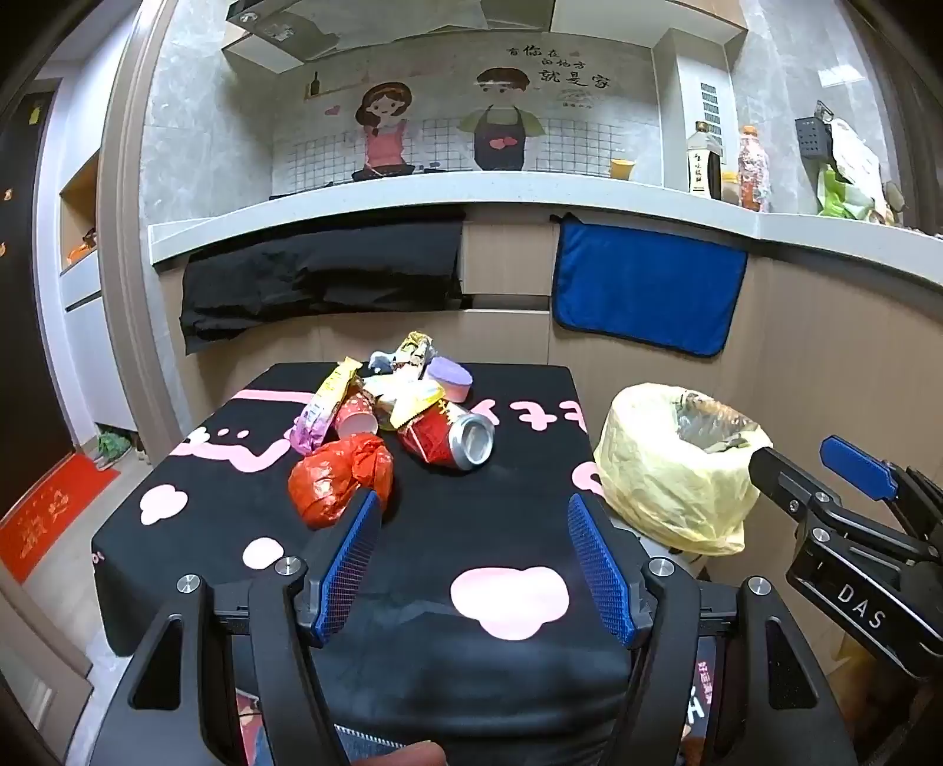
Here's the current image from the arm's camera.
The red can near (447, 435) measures 92mm across.
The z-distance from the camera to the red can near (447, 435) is 360mm.
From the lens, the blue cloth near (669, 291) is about 544mm away.
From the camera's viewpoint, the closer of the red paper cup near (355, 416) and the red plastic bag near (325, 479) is the red plastic bag.
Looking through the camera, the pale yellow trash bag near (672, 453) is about 360mm away.
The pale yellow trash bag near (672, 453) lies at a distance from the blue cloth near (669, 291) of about 330mm.
